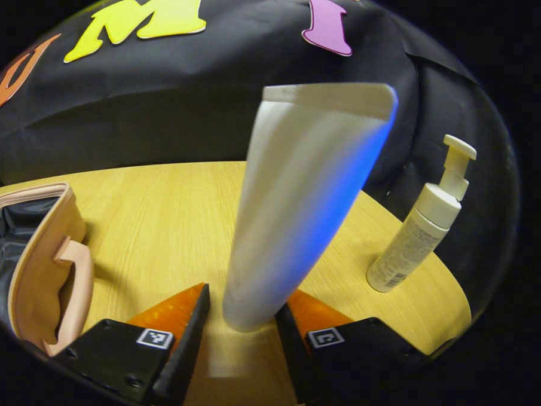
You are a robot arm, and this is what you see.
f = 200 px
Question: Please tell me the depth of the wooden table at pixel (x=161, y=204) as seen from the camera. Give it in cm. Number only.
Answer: 23.2

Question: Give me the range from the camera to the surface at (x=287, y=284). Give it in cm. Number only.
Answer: 7.6

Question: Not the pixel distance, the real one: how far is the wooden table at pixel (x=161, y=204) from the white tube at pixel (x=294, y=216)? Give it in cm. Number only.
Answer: 23.5

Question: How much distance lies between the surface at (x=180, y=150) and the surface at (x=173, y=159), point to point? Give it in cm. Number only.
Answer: 2.9

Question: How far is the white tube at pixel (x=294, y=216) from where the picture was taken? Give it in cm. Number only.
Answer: 5.7

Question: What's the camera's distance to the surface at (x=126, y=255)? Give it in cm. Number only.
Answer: 14.7

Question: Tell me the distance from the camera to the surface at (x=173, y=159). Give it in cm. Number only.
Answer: 34.8

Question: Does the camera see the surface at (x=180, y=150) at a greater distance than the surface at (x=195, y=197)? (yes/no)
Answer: Yes

